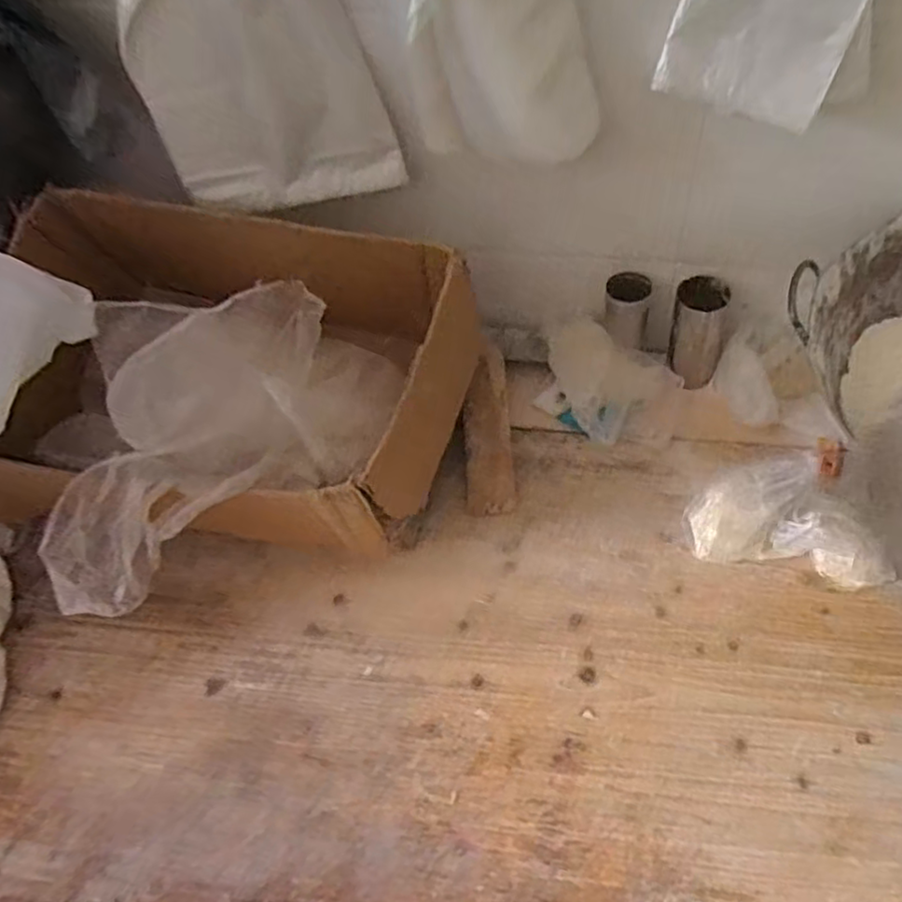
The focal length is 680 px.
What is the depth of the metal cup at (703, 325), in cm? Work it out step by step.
Edge pixels: (707, 275), (691, 390)
True size ≈ 16.5 cm
Apparent size = √((707 - 691)² + (390 - 275)²) = 116 px
Depth = focal length × true size / apparent size = 680 × 16.5 / 116 = 96.7 cm
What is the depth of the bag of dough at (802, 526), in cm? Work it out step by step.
Edge pixels: (687, 533), (894, 574)
True size ≈ 26.0 cm
Apparent size = √((894 - 687)² + (574 - 533)²) = 211 px
Depth = focal length × true size / apparent size = 680 × 26.0 / 211 = 83.8 cm
